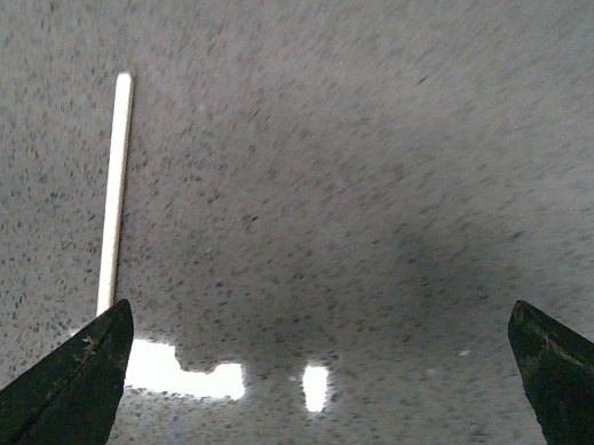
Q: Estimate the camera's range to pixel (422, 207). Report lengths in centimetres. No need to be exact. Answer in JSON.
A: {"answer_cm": 23}
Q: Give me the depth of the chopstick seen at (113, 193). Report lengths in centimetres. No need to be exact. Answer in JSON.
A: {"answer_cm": 21}
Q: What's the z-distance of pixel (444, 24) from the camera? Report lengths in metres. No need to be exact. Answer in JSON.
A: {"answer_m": 0.24}
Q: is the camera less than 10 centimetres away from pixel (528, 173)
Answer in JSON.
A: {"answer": false}
